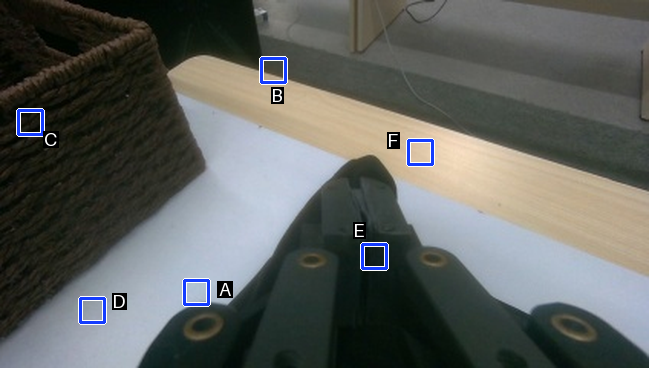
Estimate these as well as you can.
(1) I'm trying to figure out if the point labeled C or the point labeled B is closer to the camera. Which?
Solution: point labeled C
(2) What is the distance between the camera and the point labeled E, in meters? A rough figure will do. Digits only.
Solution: 0.08
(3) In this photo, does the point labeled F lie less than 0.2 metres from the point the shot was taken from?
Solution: No.
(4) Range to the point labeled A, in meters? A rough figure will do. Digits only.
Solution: 0.21
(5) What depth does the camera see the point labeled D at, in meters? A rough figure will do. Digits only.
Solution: 0.21
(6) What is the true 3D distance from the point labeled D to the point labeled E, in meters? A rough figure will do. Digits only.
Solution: 0.21
